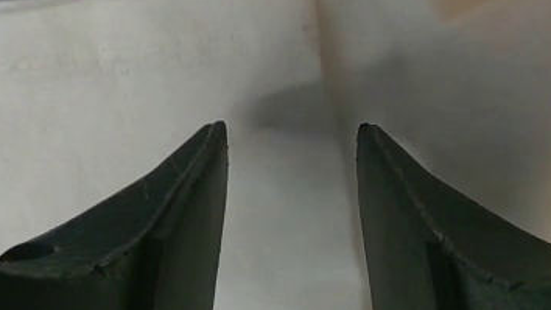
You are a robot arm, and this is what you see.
Please find the distance between the cream t-shirt at (21, 103) and the gripper's fingertips.
From the end effector fingertips to the cream t-shirt at (21, 103) it is 9.7cm.
